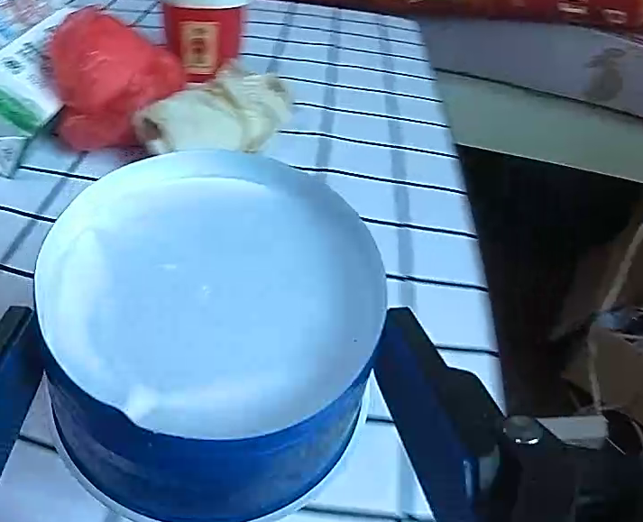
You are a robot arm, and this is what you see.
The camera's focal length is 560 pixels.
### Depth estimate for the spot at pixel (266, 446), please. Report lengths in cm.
I'd estimate 9.1 centimeters.

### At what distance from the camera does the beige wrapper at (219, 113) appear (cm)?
Depth: 28.0 centimeters.

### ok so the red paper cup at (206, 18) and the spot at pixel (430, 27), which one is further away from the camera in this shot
That's the spot at pixel (430, 27).

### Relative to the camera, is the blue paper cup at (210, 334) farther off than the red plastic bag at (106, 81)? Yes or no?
No

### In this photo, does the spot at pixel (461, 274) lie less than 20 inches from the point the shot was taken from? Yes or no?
Yes

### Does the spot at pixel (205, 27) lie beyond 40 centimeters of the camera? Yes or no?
No

